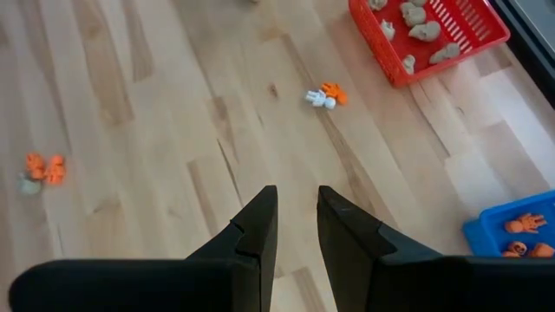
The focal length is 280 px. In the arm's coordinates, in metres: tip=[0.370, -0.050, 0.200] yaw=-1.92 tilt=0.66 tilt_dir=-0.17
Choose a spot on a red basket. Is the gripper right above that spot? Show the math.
Red basket: pixel (473, 26)
Where the gripper would land: (312, 226)
Gap right in the picture ≈ 0.179 m
Gap up in the picture ≈ 0.207 m
Picture right, in the arm's axes = (cos(yaw), sin(yaw)) = (cos(-1.92), sin(-1.92)) = (-0.342, -0.940)
Picture up, in the arm's axes = (-sin(yaw), cos(yaw)) = (0.940, -0.342)
Move = gap right × picture right + gap up × picture up = 0.179 × (-0.342, -0.940) + 0.207 × (0.940, -0.342) = (0.133, -0.239) m
New position = tip + move = (0.370, -0.050) + (0.133, -0.239) = (0.503, -0.289) m
Length of the move = √(0.133² + (-0.239)²) = 0.274 m
Lined up (within 0.02 m)? 0.274 ≥ 0.02, so no
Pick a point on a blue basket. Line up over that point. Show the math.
Blue basket: pixel (488, 237)
Where the gripper would land: (312, 226)
Gap right in the picture ≈ 0.149 m
Gap up in the picture ≈ -0.012 m
Picture right, in the arm's axes = (cos(yaw), sin(yaw)) = (cos(-1.92), sin(-1.92)) = (-0.342, -0.940)
Picture up, in the arm's axes = (-sin(yaw), cos(yaw)) = (0.940, -0.342)
Move = gap right × picture right + gap up × picture up = 0.149 × (-0.342, -0.940) + (-0.012) × (0.940, -0.342) = (-0.062, -0.136) m
New position = tip + move = (0.370, -0.050) + (-0.062, -0.136) = (0.308, -0.186) m
Length of the move = √((-0.062)² + (-0.136)²) = 0.149 m
Lined up before the move (within 0.02 m)? 0.149 ≥ 0.02, so no
